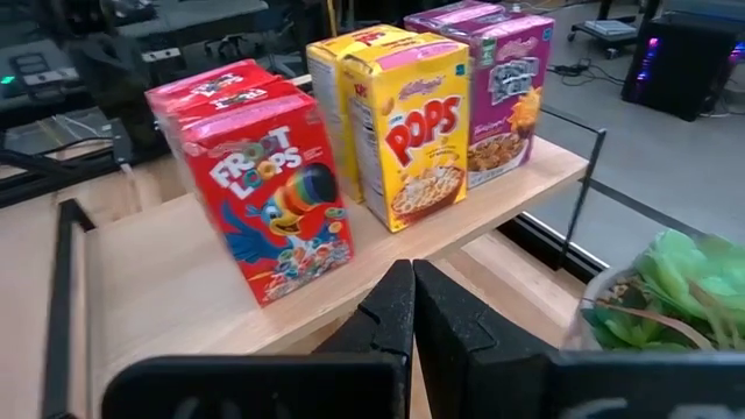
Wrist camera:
From the look of it, the red box is 0.21 m from the camera.
Edge to edge, the red box spans 0.07 m.
Lengthwise, the red box comes in at around 0.13 m.
